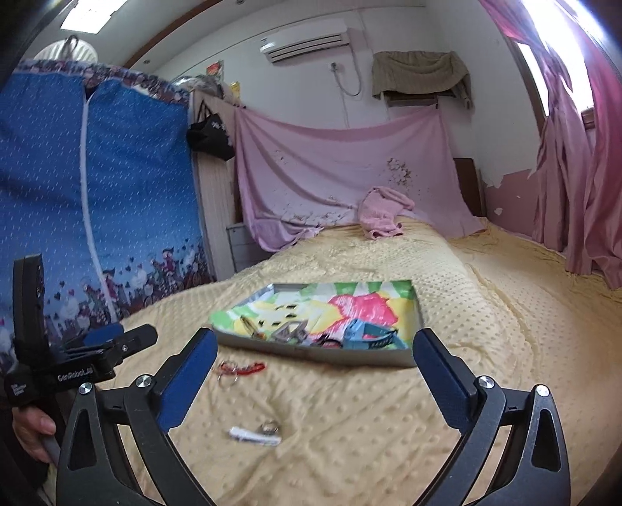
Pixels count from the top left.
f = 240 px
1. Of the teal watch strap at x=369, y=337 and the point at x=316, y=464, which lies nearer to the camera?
the point at x=316, y=464
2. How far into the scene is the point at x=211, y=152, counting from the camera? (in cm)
about 136.9 cm
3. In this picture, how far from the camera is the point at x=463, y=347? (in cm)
about 29.2 cm
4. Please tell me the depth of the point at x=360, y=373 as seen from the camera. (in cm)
about 28.6 cm
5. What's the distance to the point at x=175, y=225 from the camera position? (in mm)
about 1112 mm
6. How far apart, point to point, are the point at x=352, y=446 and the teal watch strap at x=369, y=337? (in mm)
about 186 mm
